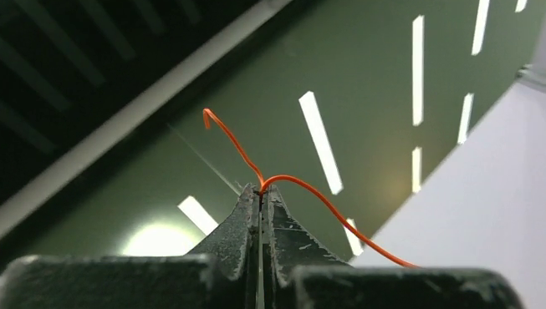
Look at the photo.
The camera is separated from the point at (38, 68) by 1.2 m.
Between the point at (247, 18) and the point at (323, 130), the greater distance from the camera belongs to the point at (247, 18).
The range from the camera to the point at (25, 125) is 1.2 m.
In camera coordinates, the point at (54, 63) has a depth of 1.2 m.
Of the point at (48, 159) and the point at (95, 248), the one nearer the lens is the point at (95, 248).
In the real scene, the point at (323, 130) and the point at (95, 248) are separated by 0.8 m, point to point.
